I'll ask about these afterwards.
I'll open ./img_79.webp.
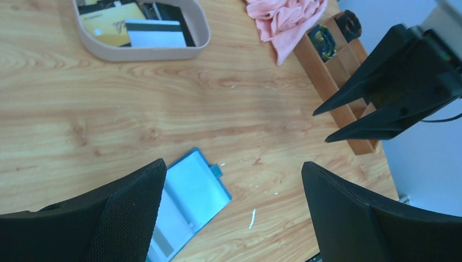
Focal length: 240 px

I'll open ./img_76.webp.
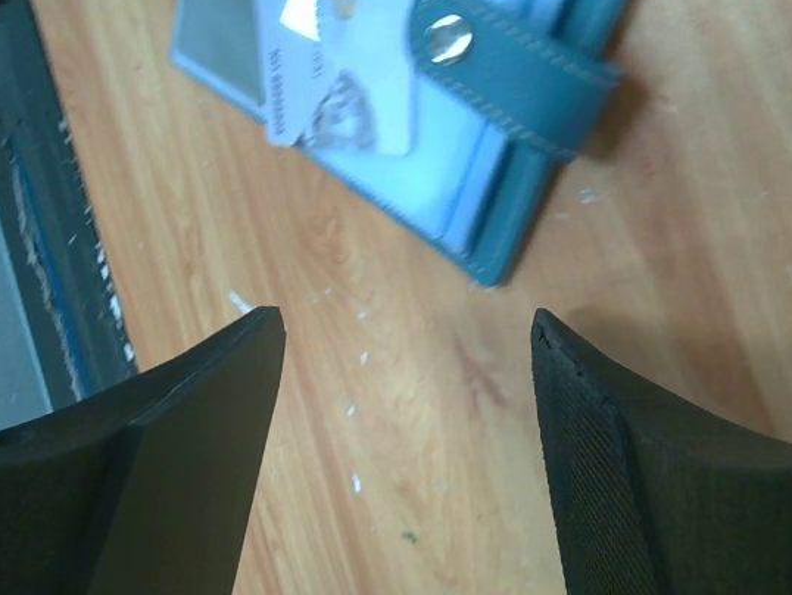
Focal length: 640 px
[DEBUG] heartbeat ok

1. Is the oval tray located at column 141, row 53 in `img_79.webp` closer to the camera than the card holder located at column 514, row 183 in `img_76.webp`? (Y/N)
N
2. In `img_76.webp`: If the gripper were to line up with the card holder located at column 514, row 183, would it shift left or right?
right
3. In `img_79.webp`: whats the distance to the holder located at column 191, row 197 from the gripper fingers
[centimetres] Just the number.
21.4
